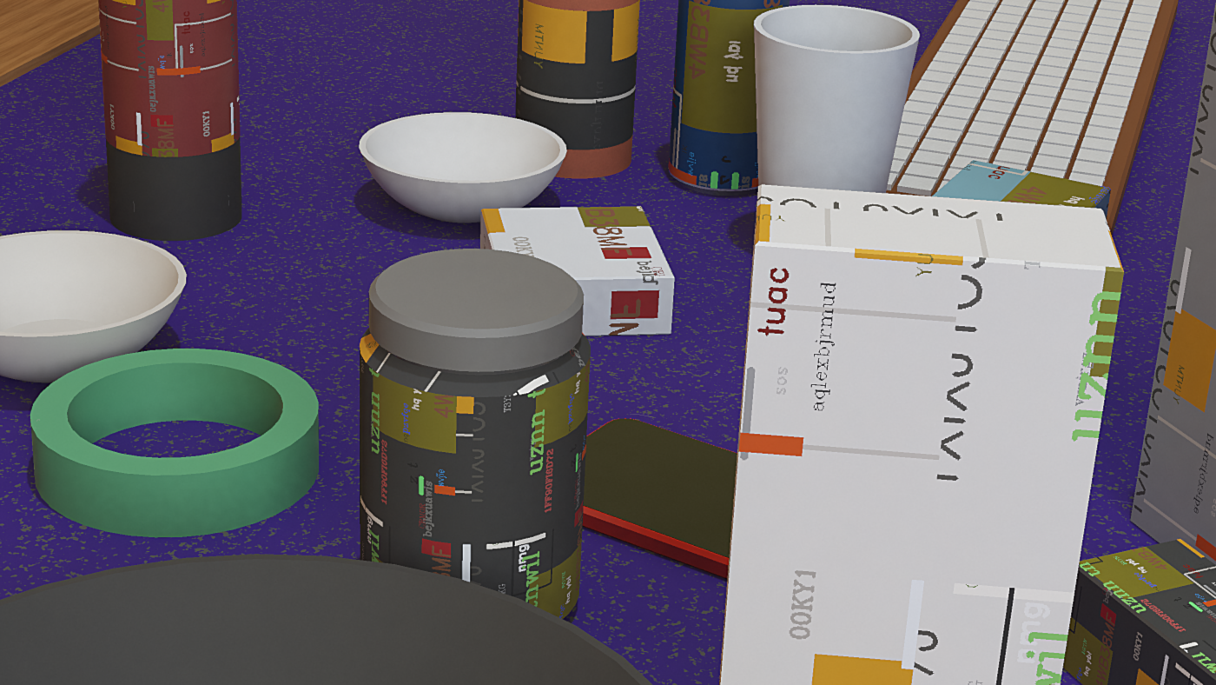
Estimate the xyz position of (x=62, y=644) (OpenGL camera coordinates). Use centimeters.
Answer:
(-15.7, -8.7, -63.5)

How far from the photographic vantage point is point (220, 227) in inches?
39.40

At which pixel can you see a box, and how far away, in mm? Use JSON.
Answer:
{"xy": [596, 260], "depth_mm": 924}

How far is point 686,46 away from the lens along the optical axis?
1.052m

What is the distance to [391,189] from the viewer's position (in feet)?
3.320

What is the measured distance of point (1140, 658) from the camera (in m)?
0.665

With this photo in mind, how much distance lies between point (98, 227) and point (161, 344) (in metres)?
0.132

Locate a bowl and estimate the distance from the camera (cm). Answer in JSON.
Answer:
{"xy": [80, 298], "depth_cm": 90.6}

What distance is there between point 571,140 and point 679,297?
15.2 cm

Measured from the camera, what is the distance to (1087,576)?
26.94 inches

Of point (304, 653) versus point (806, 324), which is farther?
point (304, 653)

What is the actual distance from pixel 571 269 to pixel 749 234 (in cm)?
14.4

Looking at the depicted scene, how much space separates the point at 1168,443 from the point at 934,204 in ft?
0.832

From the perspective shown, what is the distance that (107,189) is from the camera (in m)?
1.045

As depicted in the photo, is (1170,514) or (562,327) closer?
(562,327)

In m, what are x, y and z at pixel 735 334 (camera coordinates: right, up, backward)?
(0.054, 0.003, -0.928)

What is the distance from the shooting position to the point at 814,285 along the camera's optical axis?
1.727 feet

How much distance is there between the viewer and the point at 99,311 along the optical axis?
902mm
